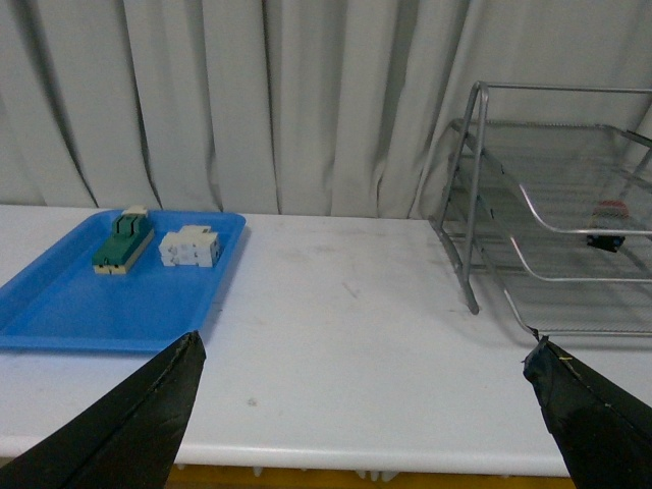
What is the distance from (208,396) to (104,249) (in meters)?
0.305

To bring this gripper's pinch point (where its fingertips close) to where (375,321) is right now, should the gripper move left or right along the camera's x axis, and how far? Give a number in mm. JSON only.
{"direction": "right", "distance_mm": 54}

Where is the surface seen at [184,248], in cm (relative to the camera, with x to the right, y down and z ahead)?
(-20.2, -0.4, 58.5)

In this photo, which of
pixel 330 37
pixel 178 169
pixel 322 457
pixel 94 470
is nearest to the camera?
pixel 94 470

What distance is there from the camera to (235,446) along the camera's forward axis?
0.362 metres

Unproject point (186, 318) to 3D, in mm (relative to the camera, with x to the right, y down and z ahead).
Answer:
(-173, 85, 507)

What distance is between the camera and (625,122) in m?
0.640

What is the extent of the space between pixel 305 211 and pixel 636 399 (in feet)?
2.276

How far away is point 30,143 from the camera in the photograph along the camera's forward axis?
0.676 meters

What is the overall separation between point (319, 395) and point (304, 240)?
0.317m

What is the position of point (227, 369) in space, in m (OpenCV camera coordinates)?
(-0.106, 0.128, 0.438)

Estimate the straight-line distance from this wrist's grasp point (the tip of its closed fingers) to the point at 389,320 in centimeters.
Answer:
42.5

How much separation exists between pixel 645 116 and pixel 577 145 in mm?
102

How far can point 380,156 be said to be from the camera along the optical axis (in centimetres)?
70.0

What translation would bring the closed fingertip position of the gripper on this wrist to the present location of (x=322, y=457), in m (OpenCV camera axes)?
(-0.012, 0.162, 0.257)

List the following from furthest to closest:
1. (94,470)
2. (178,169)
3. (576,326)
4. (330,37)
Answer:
(178,169) → (330,37) → (576,326) → (94,470)

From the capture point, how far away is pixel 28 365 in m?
0.436

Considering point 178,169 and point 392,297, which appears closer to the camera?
point 392,297

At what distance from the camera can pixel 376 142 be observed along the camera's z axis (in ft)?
2.205

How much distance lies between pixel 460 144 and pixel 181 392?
59.9 cm

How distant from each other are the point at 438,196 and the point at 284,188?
276mm

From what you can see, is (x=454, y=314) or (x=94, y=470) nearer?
(x=94, y=470)

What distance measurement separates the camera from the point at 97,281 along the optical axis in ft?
1.861

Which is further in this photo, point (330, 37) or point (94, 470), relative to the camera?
point (330, 37)

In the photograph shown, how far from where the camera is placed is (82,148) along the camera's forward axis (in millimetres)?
693

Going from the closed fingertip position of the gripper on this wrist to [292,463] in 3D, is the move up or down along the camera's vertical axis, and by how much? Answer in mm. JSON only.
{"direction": "down", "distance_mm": 167}

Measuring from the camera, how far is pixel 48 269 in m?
0.560
